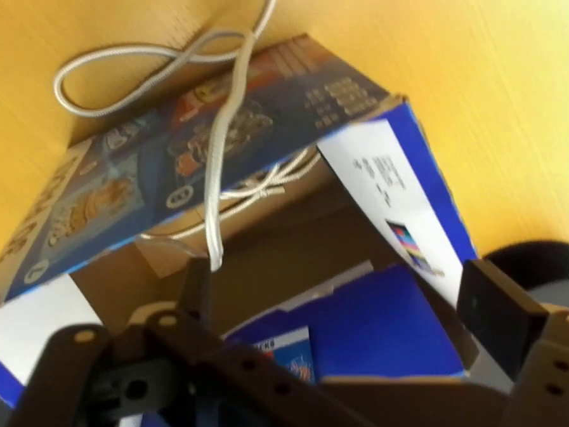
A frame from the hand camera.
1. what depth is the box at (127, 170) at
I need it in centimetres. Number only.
27.0
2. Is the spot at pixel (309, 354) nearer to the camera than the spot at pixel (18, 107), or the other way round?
spot at pixel (309, 354)
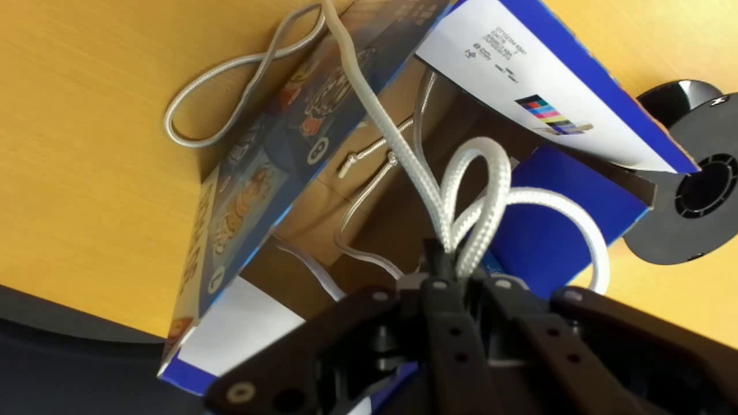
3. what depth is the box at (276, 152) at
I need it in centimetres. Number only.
23.9
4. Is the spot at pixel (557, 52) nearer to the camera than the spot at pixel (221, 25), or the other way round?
spot at pixel (557, 52)
